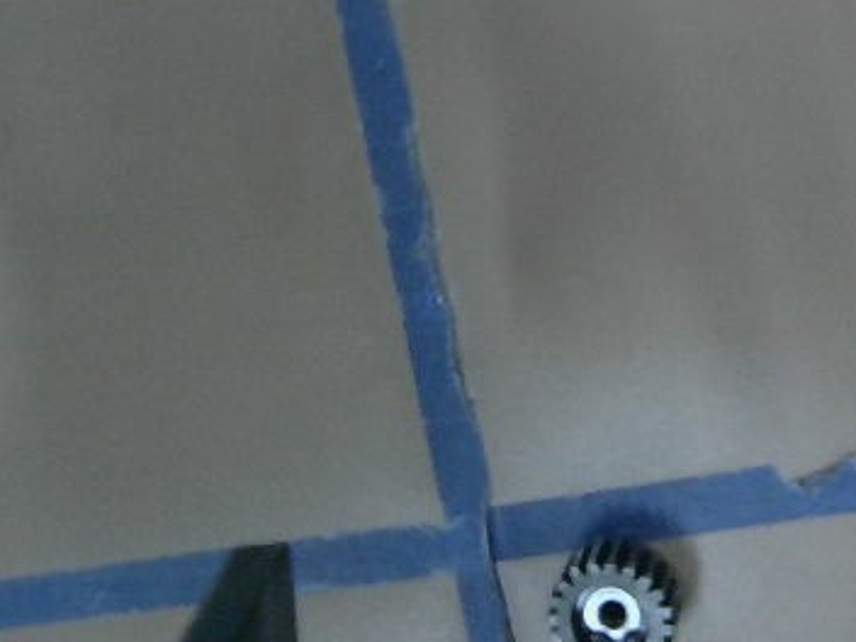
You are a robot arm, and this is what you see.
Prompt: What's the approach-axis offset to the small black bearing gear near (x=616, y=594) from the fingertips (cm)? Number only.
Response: 5.6

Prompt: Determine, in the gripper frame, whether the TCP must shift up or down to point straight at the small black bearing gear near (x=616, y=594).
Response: down

